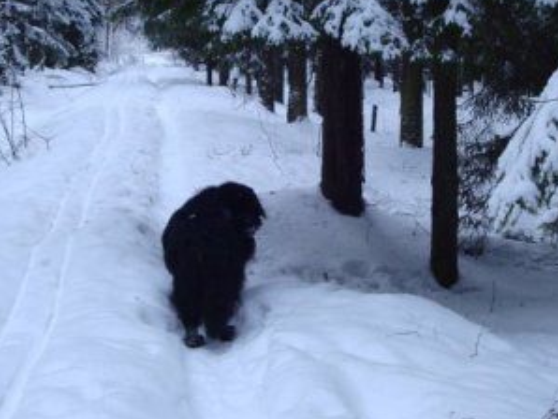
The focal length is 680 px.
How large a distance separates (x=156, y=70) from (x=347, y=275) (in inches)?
2182

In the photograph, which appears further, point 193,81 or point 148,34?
point 193,81

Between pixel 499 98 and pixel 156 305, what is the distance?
16.9 ft

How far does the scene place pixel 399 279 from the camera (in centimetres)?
906

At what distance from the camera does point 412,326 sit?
243 inches

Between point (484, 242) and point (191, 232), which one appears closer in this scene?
point (191, 232)

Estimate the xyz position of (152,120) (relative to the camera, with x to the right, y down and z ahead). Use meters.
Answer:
(-4.16, -2.99, 22.70)

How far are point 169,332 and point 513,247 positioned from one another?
6.84m

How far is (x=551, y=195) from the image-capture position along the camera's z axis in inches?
135

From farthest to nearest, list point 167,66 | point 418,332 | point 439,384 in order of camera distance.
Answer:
point 167,66 → point 418,332 → point 439,384

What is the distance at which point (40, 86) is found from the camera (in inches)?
1343

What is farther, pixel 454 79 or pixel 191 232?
pixel 454 79

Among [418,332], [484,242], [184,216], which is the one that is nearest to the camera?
[418,332]

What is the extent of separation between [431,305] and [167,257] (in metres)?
2.68

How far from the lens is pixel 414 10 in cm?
695

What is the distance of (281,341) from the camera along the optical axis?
596cm

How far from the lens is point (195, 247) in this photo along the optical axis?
644cm

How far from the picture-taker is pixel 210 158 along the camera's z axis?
15.8m

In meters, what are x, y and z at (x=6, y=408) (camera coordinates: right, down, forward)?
(-1.81, 1.33, 4.81)

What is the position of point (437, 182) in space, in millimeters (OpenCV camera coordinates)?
(2112, -364, 8860)

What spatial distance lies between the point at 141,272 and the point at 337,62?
397 cm

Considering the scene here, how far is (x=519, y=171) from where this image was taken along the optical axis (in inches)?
136

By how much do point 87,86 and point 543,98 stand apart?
1501 inches
